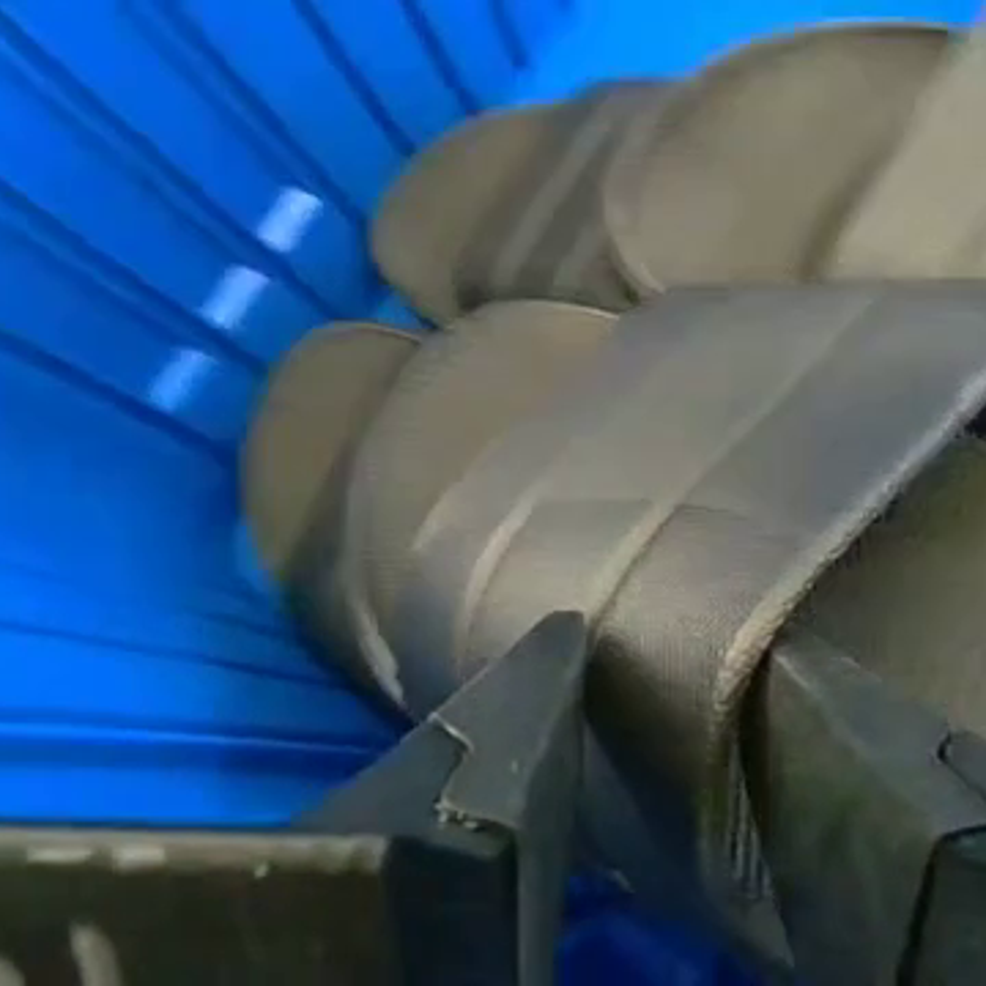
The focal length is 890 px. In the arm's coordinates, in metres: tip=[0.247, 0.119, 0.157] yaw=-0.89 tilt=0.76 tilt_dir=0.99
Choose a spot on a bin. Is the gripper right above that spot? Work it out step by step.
Bin: at (26, 195)
Going straight down, the gripper lands at: (643, 656)
Offset right in the picture ≈ -0.151 m
Offset up in the picture ≈ 0.124 m
Picture right, in the arm's axes = (cos(yaw), sin(yaw)) = (cos(-0.89), sin(-0.89)) = (0.629, -0.777)
Picture up, in the arm's axes = (-sin(yaw), cos(yaw)) = (0.777, 0.629)
Move = offset right × picture right + offset up × picture up = -0.151 × (0.629, -0.777) + 0.124 × (0.777, 0.629) = (0.001, 0.195) m
Goal = tip + move = (0.247, 0.119) + (0.001, 0.195) = (0.248, 0.314) m
Length of the move = √(0.001² + 0.195²) = 0.195 m
Lined up (within 0.02 m)? 0.195 ≥ 0.02, so no
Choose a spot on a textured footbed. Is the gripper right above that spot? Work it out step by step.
Textured footbed: at (738, 176)
Going straight down, the gripper lands at: (643, 656)
Offset right in the picture ≈ 0.014 m
Offset up in the picture ≈ 0.130 m
Picture right, in the arm's axes = (cos(yaw), sin(yaw)) = (cos(-0.89), sin(-0.89)) = (0.629, -0.777)
Picture up, in the arm's axes = (-sin(yaw), cos(yaw)) = (0.777, 0.629)
Move = offset right × picture right + offset up × picture up = 0.014 × (0.629, -0.777) + 0.130 × (0.777, 0.629) = (0.110, 0.071) m
Goal = tip + move = (0.247, 0.119) + (0.110, 0.071) = (0.357, 0.190) m
Length of the move = √(0.110² + 0.071²) = 0.131 m
Lined up (within 0.02 m)? 0.131 ≥ 0.02, so no
